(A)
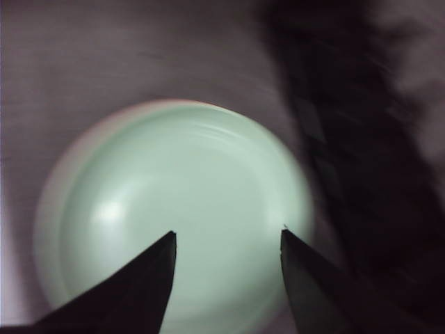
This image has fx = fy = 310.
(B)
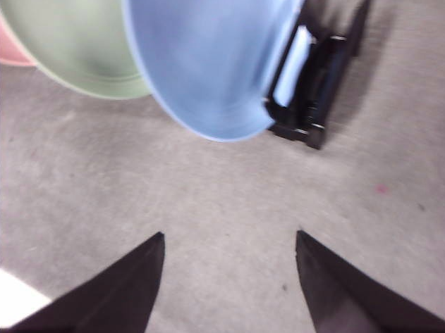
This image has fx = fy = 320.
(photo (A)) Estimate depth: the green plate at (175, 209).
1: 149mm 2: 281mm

2

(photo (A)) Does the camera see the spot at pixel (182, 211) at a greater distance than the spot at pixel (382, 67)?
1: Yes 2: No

2

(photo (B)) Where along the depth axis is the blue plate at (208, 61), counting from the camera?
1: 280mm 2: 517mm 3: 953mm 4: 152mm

1

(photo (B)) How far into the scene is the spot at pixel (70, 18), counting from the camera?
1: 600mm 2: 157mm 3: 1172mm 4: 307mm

4

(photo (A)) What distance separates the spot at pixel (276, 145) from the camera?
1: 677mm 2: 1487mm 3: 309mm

3

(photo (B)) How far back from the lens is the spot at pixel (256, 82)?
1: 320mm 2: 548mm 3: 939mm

1

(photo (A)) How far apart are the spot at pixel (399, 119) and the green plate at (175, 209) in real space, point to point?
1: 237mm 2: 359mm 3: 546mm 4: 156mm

1

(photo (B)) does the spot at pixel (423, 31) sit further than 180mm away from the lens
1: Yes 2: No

1

